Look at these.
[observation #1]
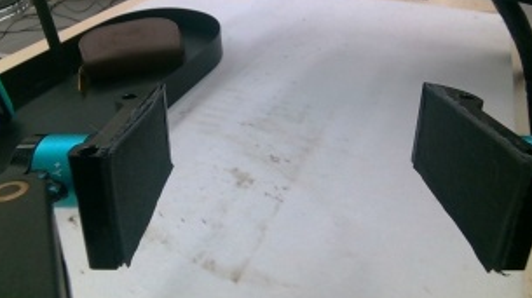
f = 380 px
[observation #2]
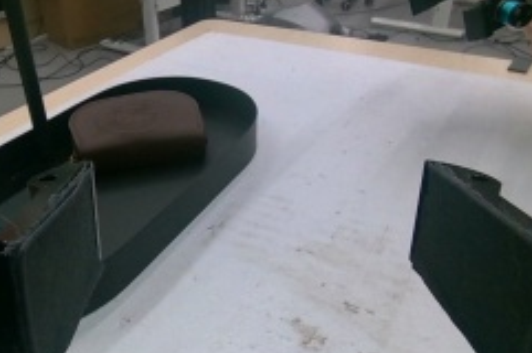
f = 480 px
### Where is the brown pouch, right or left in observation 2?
Left

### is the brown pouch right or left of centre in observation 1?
Left

